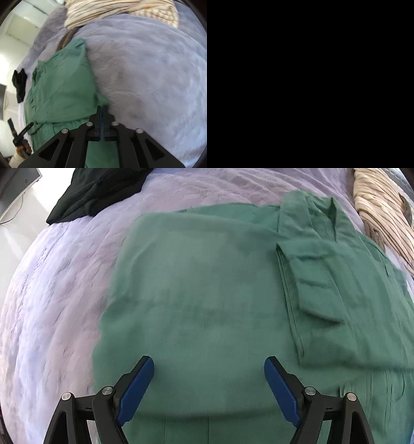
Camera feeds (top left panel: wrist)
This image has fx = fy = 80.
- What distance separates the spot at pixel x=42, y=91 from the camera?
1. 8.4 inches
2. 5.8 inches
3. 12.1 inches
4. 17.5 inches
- 1.
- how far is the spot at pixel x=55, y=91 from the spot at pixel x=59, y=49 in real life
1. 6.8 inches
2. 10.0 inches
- 1.
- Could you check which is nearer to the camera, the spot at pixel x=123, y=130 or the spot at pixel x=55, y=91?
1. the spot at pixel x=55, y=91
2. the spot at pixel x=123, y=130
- 2.
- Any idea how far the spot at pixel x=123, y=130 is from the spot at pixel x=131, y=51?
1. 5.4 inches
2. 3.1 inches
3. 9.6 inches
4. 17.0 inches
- 1.
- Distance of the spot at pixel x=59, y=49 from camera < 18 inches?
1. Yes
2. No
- 1.
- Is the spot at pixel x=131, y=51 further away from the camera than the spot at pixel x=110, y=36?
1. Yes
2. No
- 2.
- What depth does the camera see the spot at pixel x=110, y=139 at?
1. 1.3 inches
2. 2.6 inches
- 2.
